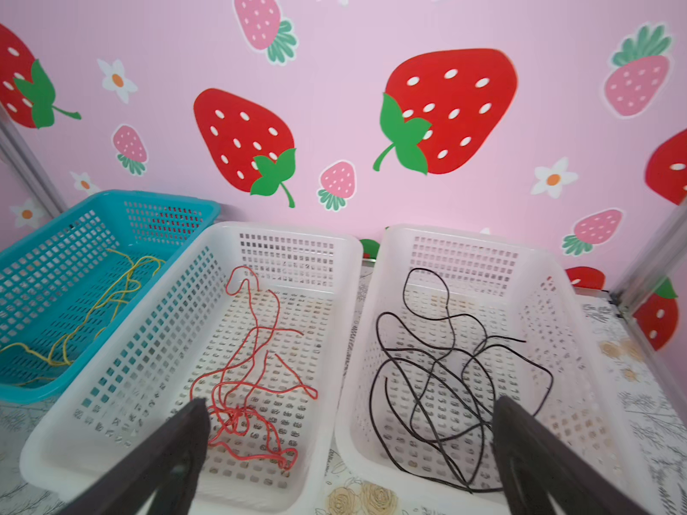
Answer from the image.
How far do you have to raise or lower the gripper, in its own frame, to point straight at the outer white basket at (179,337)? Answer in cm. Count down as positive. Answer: 19.4
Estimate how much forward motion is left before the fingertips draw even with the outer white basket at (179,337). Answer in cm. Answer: 24.8
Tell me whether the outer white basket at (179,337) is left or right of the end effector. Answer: left
